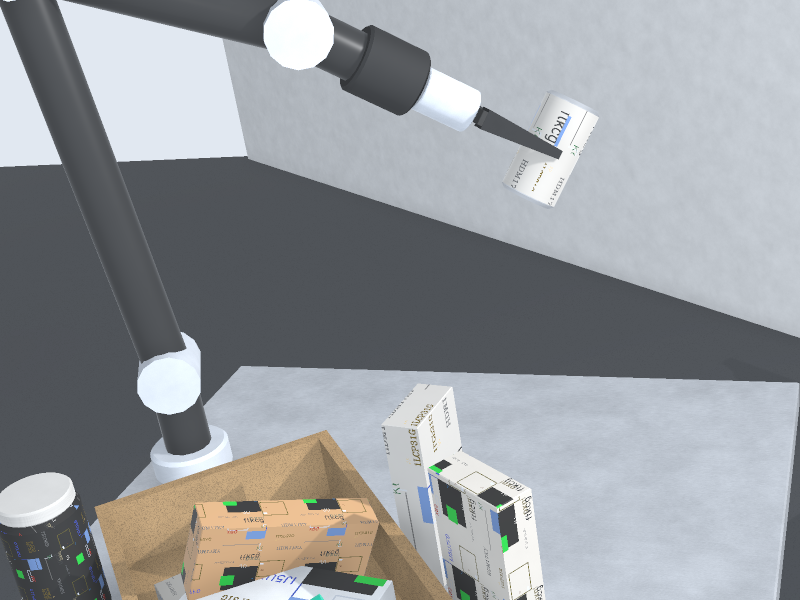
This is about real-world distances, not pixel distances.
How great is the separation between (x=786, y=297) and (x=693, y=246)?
1.156ft

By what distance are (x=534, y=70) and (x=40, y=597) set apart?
10.254 feet

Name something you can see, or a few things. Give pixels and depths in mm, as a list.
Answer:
- can [560,132]: 1318 mm

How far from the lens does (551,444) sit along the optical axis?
136.0 cm

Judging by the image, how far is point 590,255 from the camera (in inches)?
160.75

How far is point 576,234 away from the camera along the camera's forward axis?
4.105 meters

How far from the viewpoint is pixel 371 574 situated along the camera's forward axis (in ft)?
3.885

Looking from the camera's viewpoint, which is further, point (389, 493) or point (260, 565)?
point (389, 493)

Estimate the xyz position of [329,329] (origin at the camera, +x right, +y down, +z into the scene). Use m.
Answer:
(-0.237, 0.099, 3.994)

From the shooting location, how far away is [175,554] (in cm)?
126.9

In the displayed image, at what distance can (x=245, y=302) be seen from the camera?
4.322 meters

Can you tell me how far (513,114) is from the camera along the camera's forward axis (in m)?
4.153

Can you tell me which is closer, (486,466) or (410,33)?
(486,466)

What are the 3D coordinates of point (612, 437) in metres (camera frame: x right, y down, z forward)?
(0.242, 0.157, 1.353)

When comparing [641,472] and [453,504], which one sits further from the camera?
[641,472]

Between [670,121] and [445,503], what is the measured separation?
8.943 feet

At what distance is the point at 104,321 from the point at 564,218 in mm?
1714

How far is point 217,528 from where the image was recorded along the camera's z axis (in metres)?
1.051
